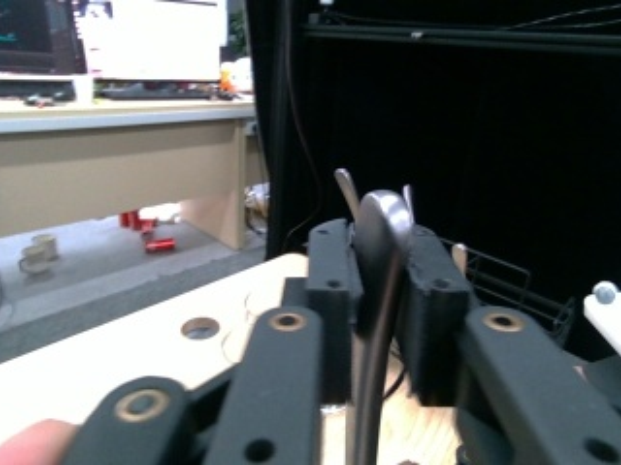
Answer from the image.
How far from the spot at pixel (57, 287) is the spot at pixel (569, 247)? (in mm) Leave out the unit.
1884

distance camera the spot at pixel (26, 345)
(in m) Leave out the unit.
1.458

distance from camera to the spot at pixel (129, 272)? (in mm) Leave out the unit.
1940

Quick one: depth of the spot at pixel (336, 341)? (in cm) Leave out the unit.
8.0

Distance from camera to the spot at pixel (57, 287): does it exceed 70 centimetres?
yep

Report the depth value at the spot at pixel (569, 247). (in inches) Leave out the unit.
41.3

